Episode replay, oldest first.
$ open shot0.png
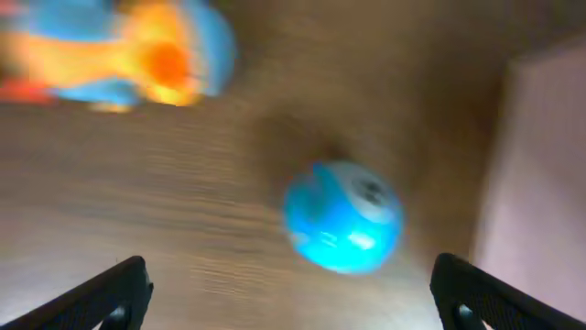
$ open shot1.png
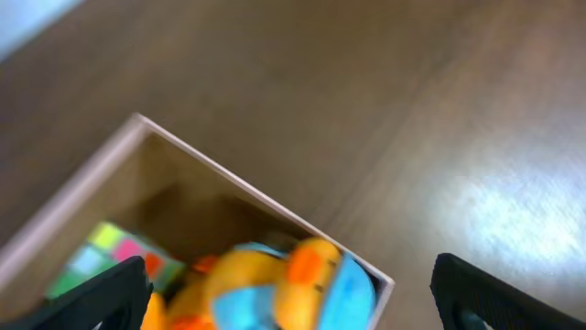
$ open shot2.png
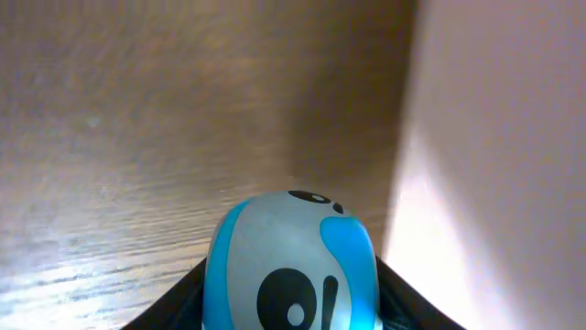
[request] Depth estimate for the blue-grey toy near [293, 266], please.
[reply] around 71 millimetres
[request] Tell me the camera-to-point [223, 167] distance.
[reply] around 144 millimetres
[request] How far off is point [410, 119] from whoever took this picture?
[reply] around 157 millimetres
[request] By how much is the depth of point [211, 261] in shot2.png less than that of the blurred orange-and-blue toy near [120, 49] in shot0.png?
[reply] 62 millimetres
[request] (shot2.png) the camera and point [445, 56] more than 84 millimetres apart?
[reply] yes
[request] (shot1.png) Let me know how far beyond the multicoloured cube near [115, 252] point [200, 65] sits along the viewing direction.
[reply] around 130 millimetres
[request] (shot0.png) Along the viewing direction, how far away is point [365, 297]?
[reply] around 203 millimetres
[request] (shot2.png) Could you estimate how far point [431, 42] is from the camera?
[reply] around 149 millimetres
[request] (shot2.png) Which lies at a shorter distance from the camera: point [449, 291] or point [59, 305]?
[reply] point [59, 305]
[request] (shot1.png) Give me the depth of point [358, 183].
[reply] around 292 millimetres
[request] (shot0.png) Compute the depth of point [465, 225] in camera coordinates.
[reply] around 209 millimetres
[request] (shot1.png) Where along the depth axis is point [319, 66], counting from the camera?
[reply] around 340 millimetres
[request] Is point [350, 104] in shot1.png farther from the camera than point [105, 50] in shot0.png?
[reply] yes
